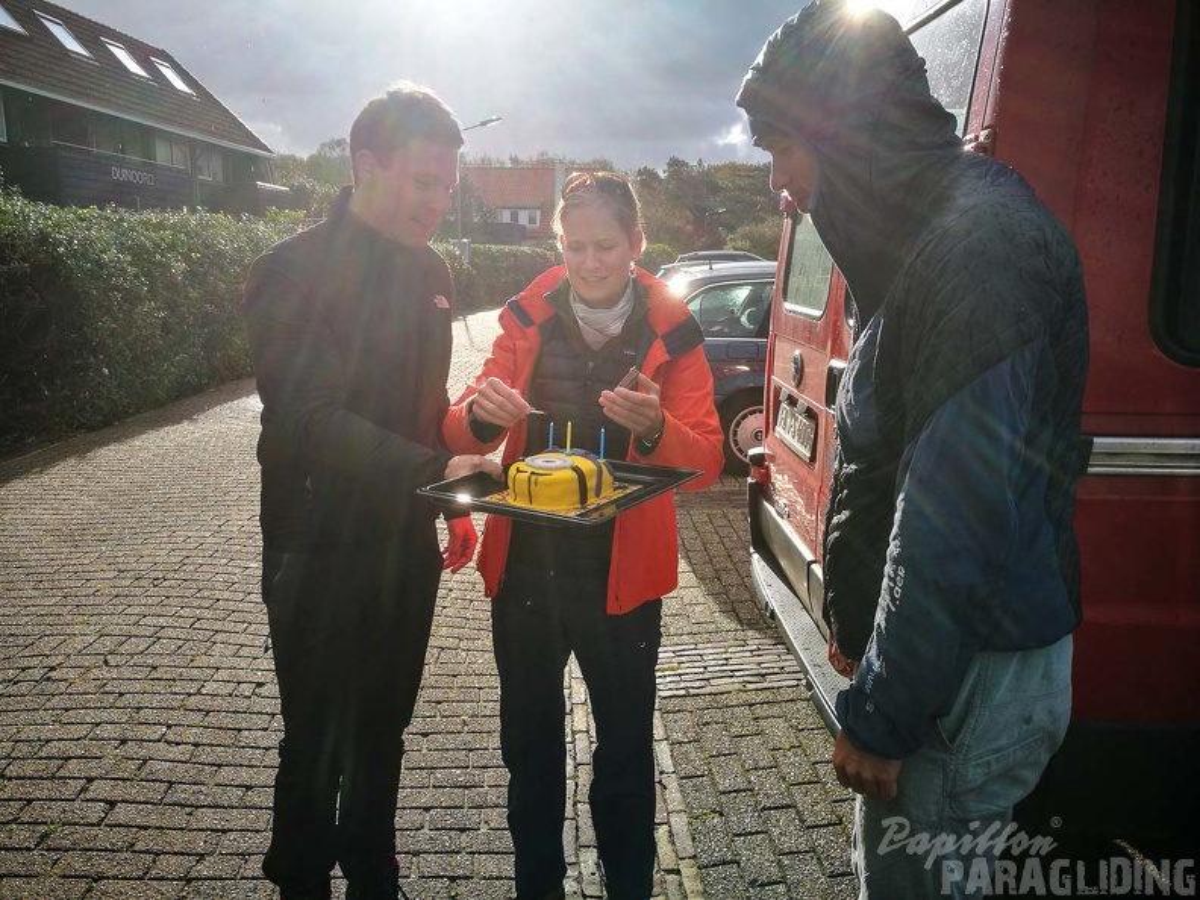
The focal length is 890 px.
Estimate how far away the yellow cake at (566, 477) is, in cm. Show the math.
Edges: (506, 481), (613, 481)
Real span ≈ 24.6 cm
Span in the image = 613 - 506 = 107 px
Distance from the camera = focal length · real span / span in the image = 890 · 24.6 / 107 = 204.6 cm
